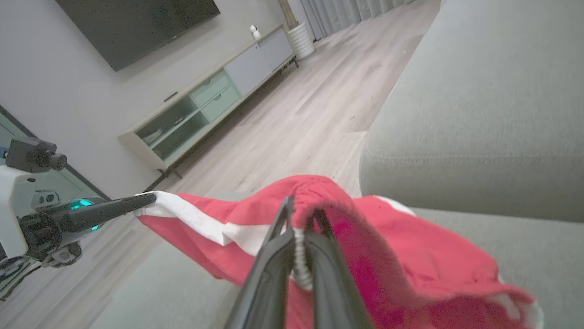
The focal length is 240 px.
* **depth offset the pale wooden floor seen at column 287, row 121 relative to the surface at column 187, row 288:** 1.5 meters.
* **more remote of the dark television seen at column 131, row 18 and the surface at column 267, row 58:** The surface at column 267, row 58.
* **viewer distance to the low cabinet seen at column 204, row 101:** 2.2 meters.
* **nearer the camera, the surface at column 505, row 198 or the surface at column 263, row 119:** The surface at column 505, row 198.
